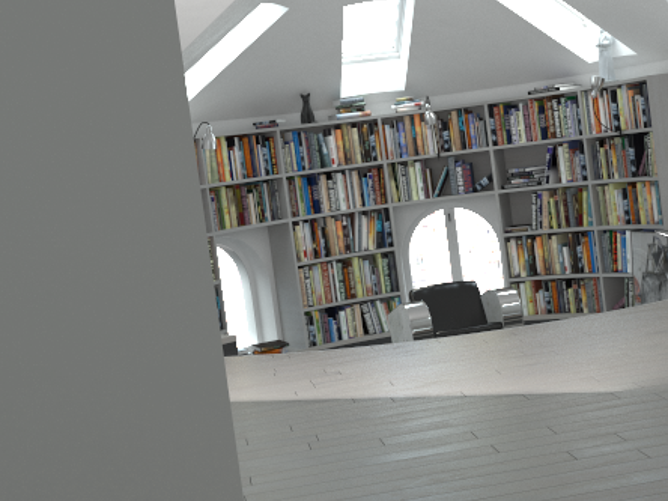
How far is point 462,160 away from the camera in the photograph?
11.6 meters

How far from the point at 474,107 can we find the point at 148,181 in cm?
868

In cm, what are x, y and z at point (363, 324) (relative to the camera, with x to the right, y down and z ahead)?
(26, 64, 1170)

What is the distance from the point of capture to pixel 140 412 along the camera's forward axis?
330 centimetres

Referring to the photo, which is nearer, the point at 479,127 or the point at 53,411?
the point at 53,411

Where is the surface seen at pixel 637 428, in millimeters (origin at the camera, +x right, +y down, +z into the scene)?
(1044, 612, 4549)

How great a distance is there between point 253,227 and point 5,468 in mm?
7743

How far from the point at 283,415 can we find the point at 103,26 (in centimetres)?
275

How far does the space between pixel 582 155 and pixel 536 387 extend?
5738 millimetres

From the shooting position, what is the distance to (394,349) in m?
7.09

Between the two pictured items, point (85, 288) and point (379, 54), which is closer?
point (85, 288)

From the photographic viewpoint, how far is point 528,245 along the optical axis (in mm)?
11361

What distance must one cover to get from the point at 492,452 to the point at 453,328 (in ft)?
17.1

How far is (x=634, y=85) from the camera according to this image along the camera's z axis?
10.4m

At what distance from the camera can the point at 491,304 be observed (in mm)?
9597

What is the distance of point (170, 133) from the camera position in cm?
327

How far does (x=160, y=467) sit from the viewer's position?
332 centimetres

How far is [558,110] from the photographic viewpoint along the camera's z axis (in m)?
11.0

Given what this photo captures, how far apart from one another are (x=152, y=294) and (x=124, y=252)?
124 mm

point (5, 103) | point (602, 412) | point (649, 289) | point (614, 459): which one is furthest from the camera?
point (649, 289)

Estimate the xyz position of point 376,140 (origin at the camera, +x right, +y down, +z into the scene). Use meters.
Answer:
(0.38, -0.95, 11.56)

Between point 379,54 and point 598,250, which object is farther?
point 379,54

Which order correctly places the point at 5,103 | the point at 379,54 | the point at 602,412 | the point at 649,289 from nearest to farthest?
the point at 5,103 < the point at 602,412 < the point at 649,289 < the point at 379,54
